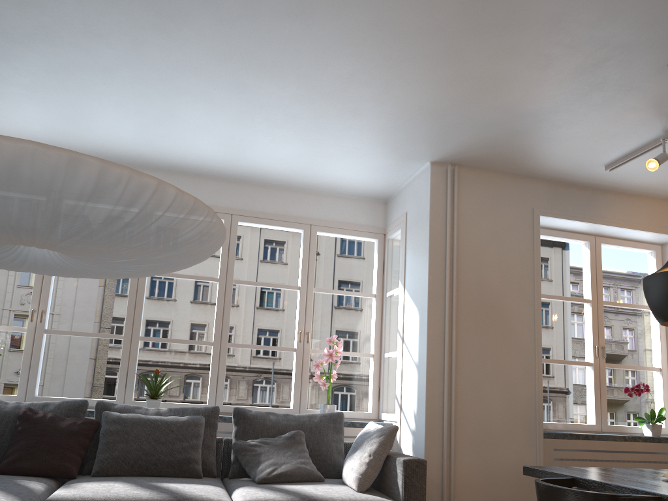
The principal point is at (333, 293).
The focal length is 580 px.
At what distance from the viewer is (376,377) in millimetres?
4994

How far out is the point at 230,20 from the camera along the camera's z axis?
2.87 metres

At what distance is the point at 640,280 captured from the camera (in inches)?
2206

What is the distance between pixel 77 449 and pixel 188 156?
230 cm

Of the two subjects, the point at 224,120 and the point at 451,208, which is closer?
the point at 224,120

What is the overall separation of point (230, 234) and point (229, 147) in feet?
2.69

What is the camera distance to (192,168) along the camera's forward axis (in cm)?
477

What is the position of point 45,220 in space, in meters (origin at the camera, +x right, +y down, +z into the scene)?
(-0.92, -0.23, 1.84)

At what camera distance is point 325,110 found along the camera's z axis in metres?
3.70

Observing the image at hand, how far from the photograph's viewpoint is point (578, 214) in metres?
4.69

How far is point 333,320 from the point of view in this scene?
55.6m

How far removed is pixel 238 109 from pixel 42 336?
7.47 feet

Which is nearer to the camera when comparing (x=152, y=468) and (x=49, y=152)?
(x=49, y=152)

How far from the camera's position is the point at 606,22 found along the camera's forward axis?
8.98 ft

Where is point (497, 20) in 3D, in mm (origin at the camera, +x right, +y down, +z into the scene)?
(783, -1310, 2765)

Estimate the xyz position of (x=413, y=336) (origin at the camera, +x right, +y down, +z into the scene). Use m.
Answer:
(0.61, 0.32, 4.40)

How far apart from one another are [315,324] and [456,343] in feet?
169

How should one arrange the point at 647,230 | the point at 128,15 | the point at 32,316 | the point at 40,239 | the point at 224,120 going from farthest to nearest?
the point at 647,230
the point at 32,316
the point at 224,120
the point at 128,15
the point at 40,239

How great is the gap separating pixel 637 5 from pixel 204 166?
10.5ft

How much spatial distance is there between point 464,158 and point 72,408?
10.7ft

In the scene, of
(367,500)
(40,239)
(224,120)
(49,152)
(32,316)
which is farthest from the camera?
(32,316)

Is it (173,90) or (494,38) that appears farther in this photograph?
(173,90)

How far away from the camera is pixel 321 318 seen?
183 ft
